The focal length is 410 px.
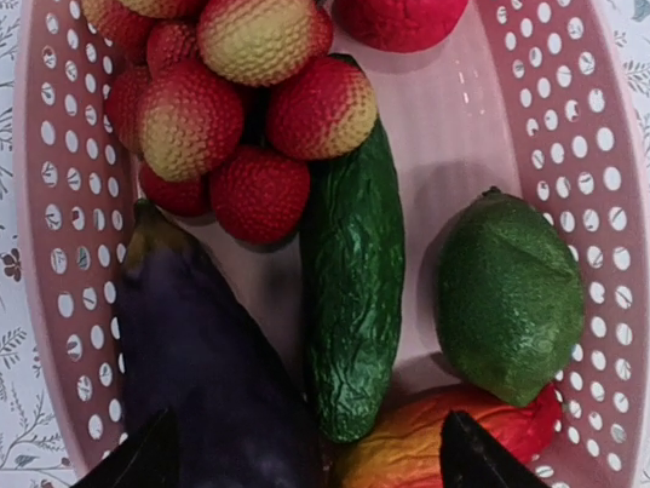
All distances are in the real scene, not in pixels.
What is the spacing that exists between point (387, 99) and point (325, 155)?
0.072m

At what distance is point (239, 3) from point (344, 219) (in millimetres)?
84

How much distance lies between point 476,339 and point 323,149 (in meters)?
0.087

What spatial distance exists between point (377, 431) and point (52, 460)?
194 millimetres

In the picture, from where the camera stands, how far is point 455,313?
148mm

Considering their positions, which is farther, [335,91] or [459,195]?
[459,195]

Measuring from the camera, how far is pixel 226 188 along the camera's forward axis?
140 millimetres

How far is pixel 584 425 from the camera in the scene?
0.506 ft

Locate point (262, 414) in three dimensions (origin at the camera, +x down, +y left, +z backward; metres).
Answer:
(0.060, 0.022, -0.135)

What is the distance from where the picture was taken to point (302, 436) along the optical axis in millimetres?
143

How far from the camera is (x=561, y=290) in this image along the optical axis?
0.133 m

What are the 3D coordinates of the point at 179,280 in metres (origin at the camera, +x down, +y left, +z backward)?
(0.013, 0.051, -0.139)

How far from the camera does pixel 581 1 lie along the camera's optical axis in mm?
116

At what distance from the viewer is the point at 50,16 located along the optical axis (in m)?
0.114

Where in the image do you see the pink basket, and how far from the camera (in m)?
(603,120), 0.124 m

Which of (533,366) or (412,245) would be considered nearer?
(533,366)

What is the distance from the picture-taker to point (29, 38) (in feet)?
0.339
